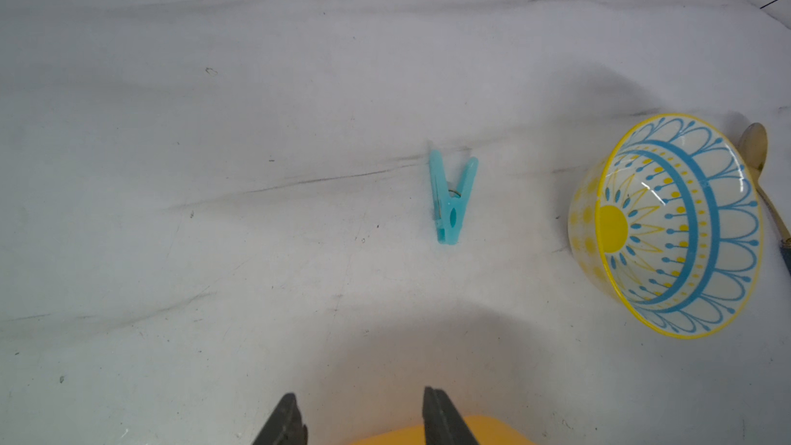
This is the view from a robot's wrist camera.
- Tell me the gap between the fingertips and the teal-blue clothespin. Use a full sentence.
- The teal-blue clothespin is located 144 millimetres from the end effector's fingertips.
